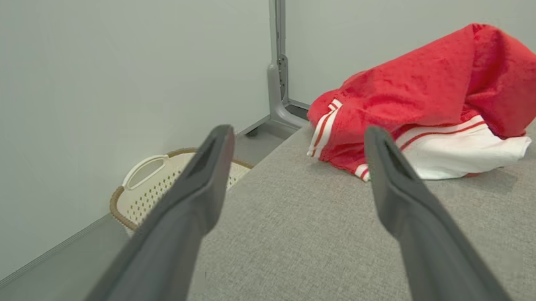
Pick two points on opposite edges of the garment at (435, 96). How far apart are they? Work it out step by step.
True size ≈ 13.8 cm
Edge pixels: (415, 50), (469, 173)
Apparent size = √((469 - 415)² + (173 - 50)²) = 134 px
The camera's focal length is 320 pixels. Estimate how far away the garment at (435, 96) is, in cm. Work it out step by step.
Depth = focal length · true size / apparent size = 320 · 13.8 / 134 = 33.0 cm
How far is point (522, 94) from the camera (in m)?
0.31
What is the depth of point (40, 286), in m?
0.56
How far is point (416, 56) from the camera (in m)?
0.35
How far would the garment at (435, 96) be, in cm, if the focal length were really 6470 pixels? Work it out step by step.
Depth = focal length · true size / apparent size = 6470 · 13.8 / 134 = 666.3 cm
